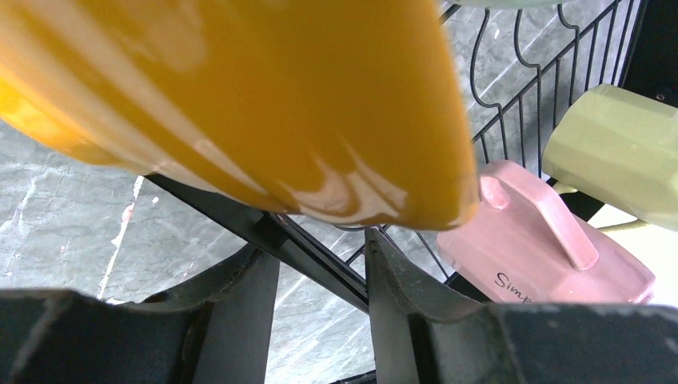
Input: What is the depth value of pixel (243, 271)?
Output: I'd estimate 3.6 inches.
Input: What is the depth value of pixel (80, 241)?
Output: I'd estimate 5.6 inches.
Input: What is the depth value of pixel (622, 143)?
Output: I'd estimate 9.3 inches.
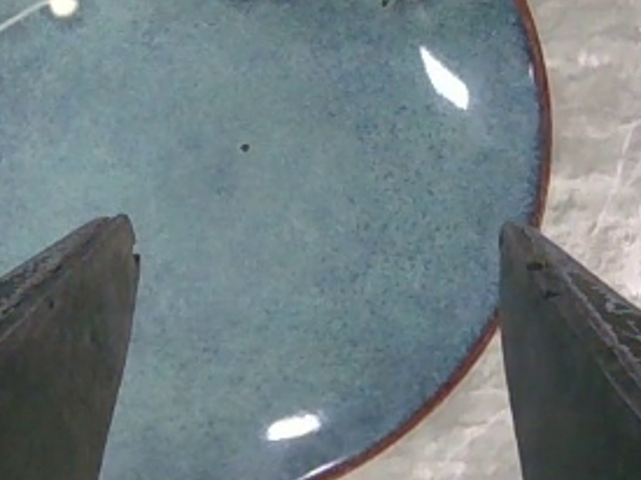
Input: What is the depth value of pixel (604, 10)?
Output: I'd estimate 12.3 inches.
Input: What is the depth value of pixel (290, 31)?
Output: I'd estimate 11.4 inches.
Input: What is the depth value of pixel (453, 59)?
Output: I'd estimate 11.4 inches.
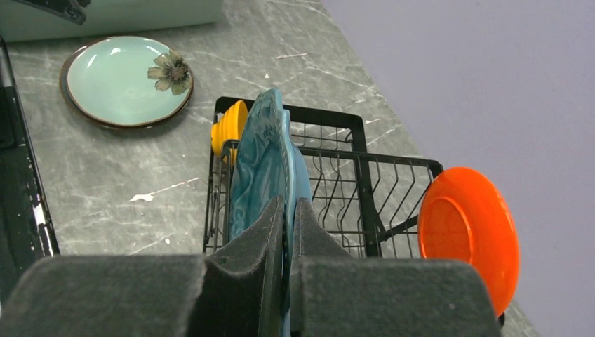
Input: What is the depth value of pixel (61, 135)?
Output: I'd estimate 19.4 inches.
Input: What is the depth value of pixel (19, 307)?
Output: I'd estimate 1.2 inches.
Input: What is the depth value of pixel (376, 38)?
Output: I'd estimate 29.0 inches.
